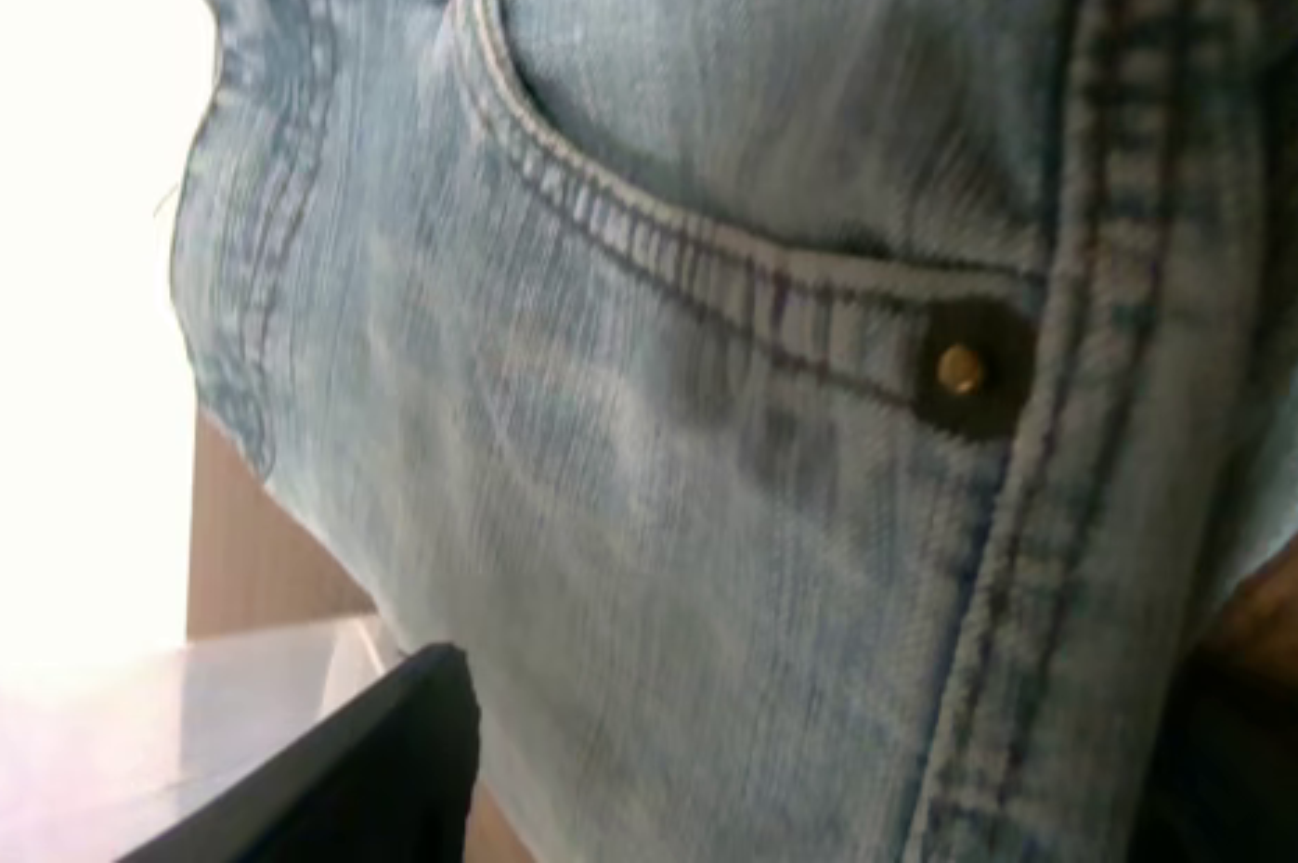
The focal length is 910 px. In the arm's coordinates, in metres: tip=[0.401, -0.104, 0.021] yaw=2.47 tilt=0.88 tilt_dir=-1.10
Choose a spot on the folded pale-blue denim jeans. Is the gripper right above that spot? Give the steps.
Folded pale-blue denim jeans: pixel (703, 421)
Going straight down, the gripper lands at: (745, 690)
Error right in the image ≈ -0.009 m
Error up in the image ≈ 0.027 m
Image right, in the arm's axes = (cos(yaw), sin(yaw)) = (cos(2.47), sin(2.47)) = (-0.783, 0.622)
Image up, in the arm's axes = (-sin(yaw), cos(yaw)) = (-0.622, -0.783)
Move = error right × image right + error up × image up = -0.009 × (-0.783, 0.622) + 0.027 × (-0.622, -0.783) = (-0.010, -0.027) m
Target = tip + move = (0.401, -0.104) + (-0.010, -0.027) = (0.391, -0.131) m
Length of the move = √((-0.010)² + (-0.027)²) = 0.029 m
Lined up (within 0.02 m)? 0.029 ≥ 0.02, so no
